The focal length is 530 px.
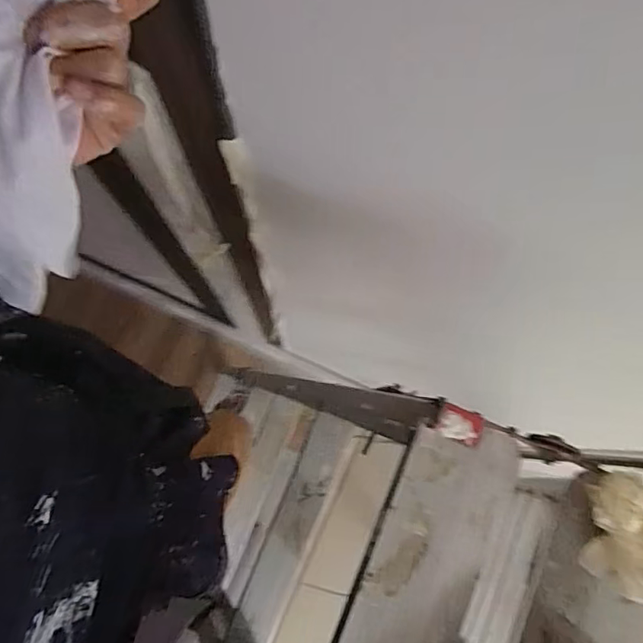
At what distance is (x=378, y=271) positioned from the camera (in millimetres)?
763

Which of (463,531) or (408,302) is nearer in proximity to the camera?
(463,531)

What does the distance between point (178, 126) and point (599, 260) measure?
1.684ft

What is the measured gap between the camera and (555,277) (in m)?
0.66

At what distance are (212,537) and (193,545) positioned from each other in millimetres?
32

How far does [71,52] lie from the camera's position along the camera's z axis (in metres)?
0.28

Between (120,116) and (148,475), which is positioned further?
(148,475)

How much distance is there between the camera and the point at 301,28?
1.641 ft

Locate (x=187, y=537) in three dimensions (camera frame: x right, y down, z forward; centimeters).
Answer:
(-12.7, 20.5, 50.4)

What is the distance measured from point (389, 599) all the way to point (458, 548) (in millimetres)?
59

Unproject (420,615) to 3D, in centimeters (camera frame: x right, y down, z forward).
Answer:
(6.8, 19.9, 35.2)

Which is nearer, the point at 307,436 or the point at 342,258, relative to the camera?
the point at 307,436

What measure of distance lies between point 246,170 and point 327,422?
30.7 centimetres

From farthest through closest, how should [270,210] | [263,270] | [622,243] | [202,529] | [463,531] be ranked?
[263,270]
[270,210]
[622,243]
[202,529]
[463,531]

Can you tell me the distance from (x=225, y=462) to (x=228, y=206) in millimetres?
365

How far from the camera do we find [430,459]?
36.8cm

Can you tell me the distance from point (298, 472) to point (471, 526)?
0.29 meters

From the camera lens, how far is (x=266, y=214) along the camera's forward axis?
0.69 metres

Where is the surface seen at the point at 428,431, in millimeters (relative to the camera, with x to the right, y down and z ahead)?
(76, 78, 368)

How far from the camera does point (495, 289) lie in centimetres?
70.5

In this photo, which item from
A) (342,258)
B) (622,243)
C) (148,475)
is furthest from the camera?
(342,258)

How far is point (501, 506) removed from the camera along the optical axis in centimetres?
37.3

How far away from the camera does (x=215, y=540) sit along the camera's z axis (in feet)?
1.80
